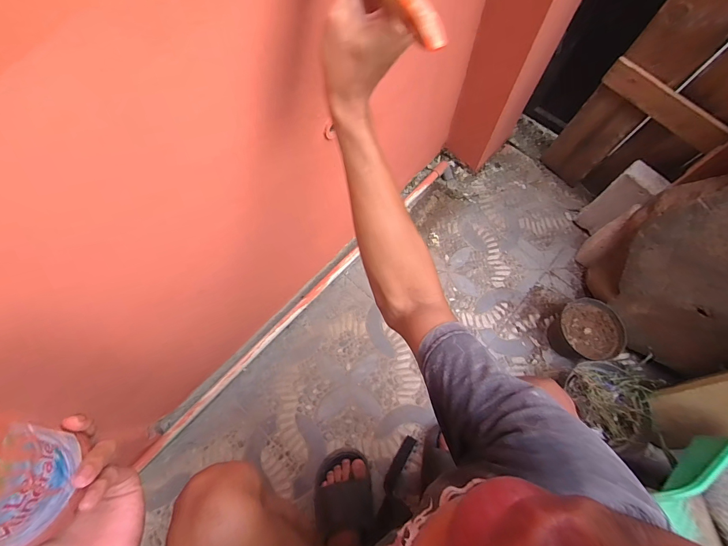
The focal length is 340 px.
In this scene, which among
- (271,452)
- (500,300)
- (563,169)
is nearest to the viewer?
(271,452)

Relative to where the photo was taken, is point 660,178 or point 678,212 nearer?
point 678,212

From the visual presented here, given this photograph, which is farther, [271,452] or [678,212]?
[271,452]

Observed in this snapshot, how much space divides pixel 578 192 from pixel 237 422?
1.132m

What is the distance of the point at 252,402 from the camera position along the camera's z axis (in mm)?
779

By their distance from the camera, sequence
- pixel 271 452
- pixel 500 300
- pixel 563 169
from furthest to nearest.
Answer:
pixel 563 169 > pixel 500 300 > pixel 271 452

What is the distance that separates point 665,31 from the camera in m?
0.656

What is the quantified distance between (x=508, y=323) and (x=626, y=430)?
12.20 inches

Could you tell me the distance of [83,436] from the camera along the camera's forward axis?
28.8cm

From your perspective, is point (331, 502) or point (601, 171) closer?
point (331, 502)

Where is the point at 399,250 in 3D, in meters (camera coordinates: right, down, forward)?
(0.040, -0.026, 0.379)

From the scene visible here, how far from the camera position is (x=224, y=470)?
0.377 meters

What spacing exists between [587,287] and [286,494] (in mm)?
889

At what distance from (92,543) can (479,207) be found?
3.305ft

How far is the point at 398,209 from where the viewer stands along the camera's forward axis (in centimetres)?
37.3

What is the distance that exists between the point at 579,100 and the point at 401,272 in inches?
33.86

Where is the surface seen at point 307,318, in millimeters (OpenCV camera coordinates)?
(-145, 115, 860)

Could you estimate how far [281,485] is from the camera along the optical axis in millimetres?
720

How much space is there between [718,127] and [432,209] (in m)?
0.608

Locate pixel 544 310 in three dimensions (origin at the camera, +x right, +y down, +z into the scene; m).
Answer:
(0.474, 0.098, 0.884)

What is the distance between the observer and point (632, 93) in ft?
2.512

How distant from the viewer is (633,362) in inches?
33.08

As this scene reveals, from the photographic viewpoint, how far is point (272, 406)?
772 millimetres
